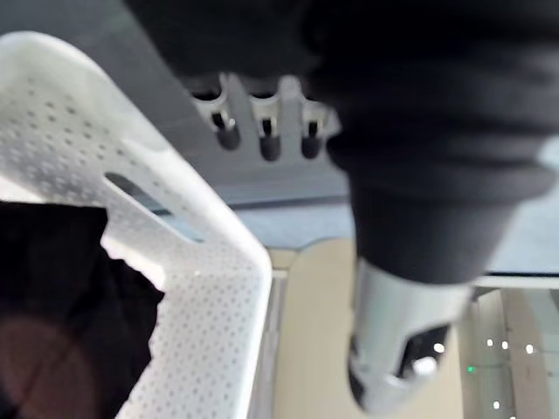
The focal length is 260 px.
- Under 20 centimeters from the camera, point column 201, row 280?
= Nope.
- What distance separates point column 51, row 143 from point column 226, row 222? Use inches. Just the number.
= 4.6
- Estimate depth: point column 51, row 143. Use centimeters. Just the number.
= 13.8
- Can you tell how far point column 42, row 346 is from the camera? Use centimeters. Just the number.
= 12.2
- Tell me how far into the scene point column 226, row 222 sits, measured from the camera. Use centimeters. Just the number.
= 21.7
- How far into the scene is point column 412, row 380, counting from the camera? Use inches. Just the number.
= 3.0
